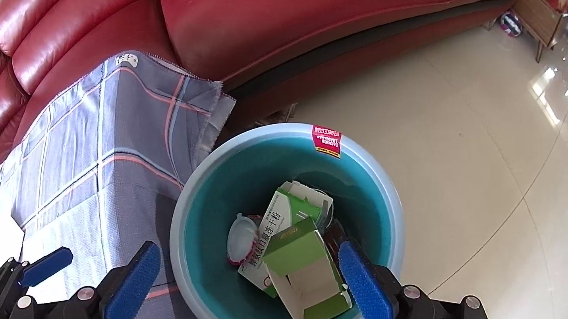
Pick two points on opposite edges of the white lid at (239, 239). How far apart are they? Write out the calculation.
True size ≈ 7.1 cm
Edge pixels: (229, 260), (251, 219)
Size in the image = √((251 − 229)² + (260 − 219)²) = 47 px
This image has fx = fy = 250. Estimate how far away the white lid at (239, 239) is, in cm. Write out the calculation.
Distance = focal length × true size ÷ size in the image = 250 × 7.1 ÷ 47 = 37.8 cm
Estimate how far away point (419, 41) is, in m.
0.54
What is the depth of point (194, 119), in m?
0.43
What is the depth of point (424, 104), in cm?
63.3
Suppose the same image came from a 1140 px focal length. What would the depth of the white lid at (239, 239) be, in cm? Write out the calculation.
Distance = focal length × true size ÷ size in the image = 1140 × 7.1 ÷ 47 = 172.2 cm
